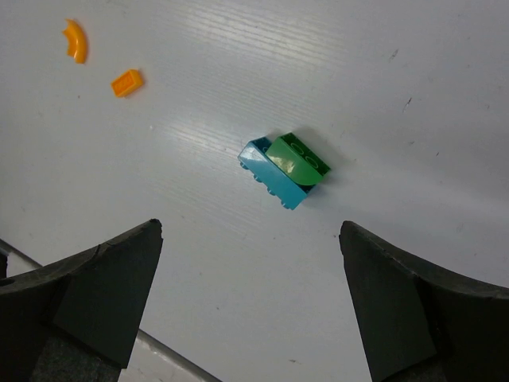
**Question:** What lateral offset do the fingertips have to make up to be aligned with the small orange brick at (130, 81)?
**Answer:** Left: 5.0 in

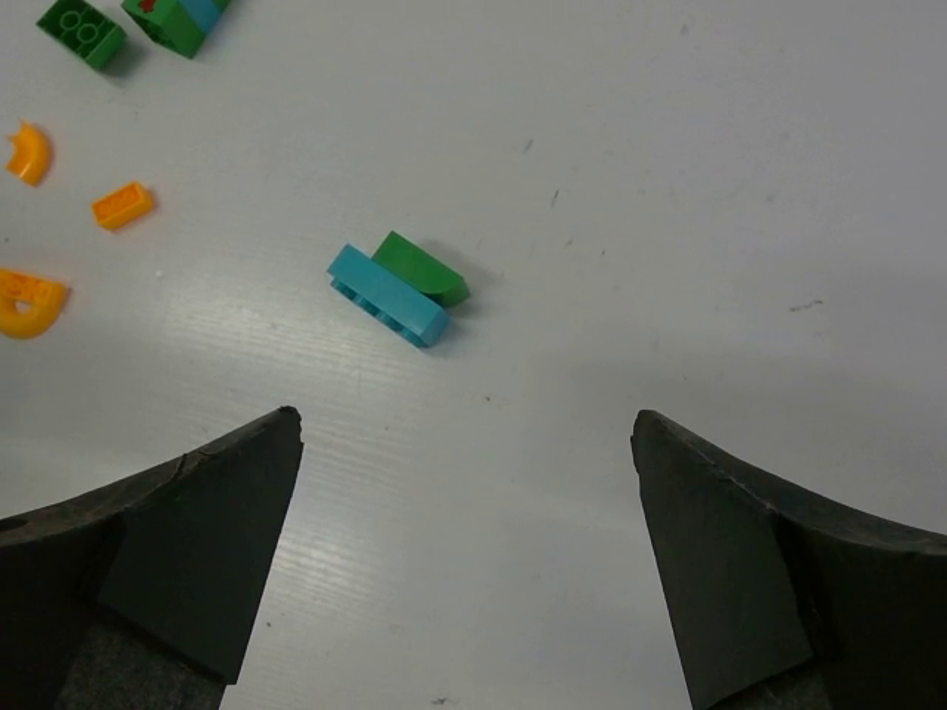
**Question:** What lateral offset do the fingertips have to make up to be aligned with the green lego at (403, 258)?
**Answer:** Left: 1.5 in

